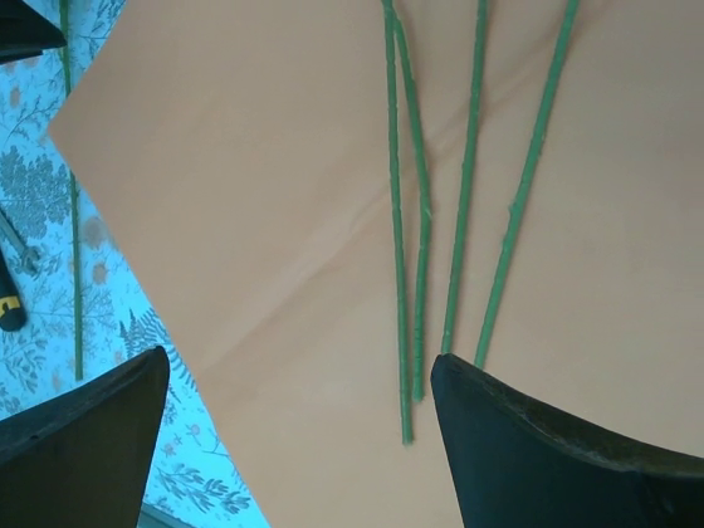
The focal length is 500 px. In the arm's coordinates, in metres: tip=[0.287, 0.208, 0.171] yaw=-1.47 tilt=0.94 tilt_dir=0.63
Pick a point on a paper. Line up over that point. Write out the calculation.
Paper: at (221, 132)
Going straight down, the gripper lands at: (461, 313)
Error right in the picture ≈ -0.177 m
Error up in the picture ≈ 0.121 m
Picture right, in the arm's axes = (cos(yaw), sin(yaw)) = (cos(-1.47), sin(-1.47)) = (0.101, -0.995)
Picture up, in the arm's axes = (-sin(yaw), cos(yaw)) = (0.995, 0.101)
Move = error right * picture right + error up * picture up = -0.177 * (0.101, -0.995) + 0.121 * (0.995, 0.101) = (0.103, 0.188) m
Target = tip + move = (0.287, 0.208) + (0.103, 0.188) = (0.390, 0.396) m
Length of the move = sqrt(0.103^2 + 0.188^2) = 0.214 m
Lined up to begin with (within 0.02 m)? 0.214 >= 0.02, so no
